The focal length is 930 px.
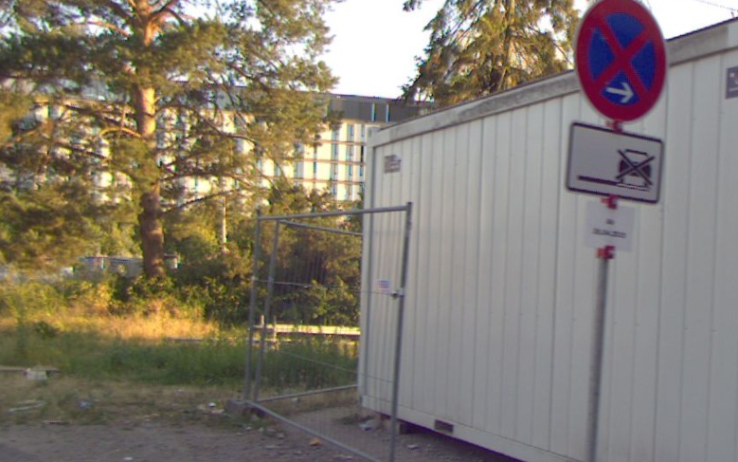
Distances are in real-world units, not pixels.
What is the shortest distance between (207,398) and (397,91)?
12.1ft

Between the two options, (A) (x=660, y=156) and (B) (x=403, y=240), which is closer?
(A) (x=660, y=156)

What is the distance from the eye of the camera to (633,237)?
490cm

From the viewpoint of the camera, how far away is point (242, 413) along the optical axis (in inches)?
389

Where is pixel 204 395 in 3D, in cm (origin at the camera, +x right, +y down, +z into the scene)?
(-181, 177, 1075)

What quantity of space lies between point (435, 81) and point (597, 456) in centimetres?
332

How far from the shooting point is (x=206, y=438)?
8.25m

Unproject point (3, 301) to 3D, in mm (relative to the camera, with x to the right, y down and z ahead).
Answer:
(-6658, 1300, 18533)

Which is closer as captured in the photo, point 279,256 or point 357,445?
point 357,445

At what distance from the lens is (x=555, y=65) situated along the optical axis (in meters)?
4.32

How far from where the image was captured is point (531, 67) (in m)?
4.28

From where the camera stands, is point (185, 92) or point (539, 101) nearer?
point (539, 101)

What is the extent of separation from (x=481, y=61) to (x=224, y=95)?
68.9 ft

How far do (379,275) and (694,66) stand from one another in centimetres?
386

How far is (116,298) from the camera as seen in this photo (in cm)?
2329

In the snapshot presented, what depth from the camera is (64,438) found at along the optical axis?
8.22m

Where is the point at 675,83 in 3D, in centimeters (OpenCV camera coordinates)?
(155, -72, 463)

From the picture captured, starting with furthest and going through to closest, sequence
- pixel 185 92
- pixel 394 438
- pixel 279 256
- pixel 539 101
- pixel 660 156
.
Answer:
pixel 185 92
pixel 279 256
pixel 394 438
pixel 660 156
pixel 539 101

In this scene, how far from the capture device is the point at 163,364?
510 inches

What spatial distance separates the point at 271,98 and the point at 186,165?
5.26m

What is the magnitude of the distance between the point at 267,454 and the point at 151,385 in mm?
4559

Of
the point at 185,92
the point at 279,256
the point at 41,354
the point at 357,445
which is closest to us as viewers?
the point at 357,445

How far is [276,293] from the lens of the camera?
25.1 meters
